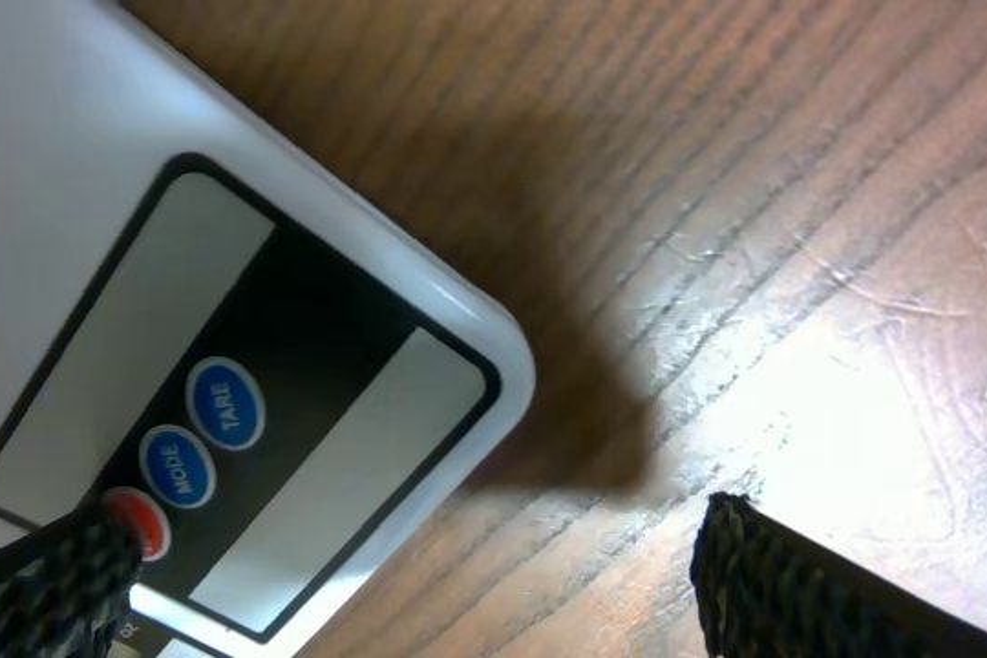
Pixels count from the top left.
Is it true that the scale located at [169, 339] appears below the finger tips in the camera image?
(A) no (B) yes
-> A
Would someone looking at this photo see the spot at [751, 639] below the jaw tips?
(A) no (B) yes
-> B
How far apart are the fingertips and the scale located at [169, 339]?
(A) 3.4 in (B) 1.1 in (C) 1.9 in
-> C
